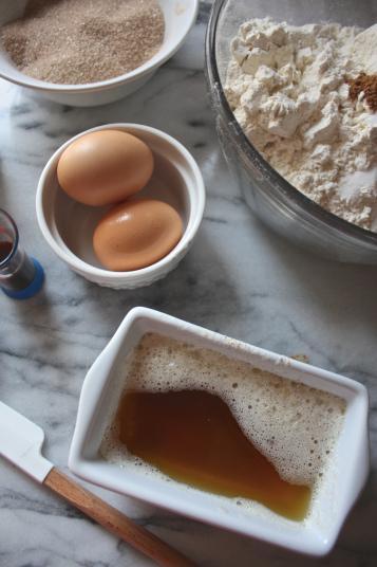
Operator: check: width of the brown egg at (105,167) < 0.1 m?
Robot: yes
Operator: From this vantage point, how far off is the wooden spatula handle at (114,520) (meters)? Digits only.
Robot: 0.491
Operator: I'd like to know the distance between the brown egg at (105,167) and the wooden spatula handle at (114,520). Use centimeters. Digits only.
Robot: 20.3
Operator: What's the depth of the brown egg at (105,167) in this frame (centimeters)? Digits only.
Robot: 48.9
